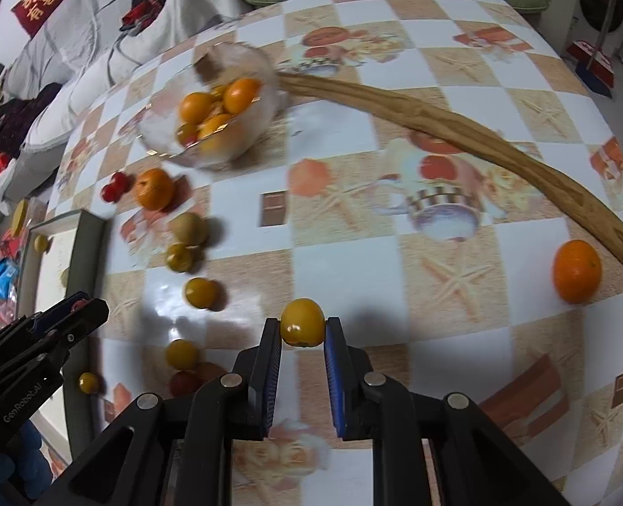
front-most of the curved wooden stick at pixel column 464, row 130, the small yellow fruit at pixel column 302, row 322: small yellow fruit
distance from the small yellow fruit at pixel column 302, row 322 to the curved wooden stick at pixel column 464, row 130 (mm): 166
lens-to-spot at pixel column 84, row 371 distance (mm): 188
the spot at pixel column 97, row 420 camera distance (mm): 180
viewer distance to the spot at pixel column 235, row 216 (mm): 194
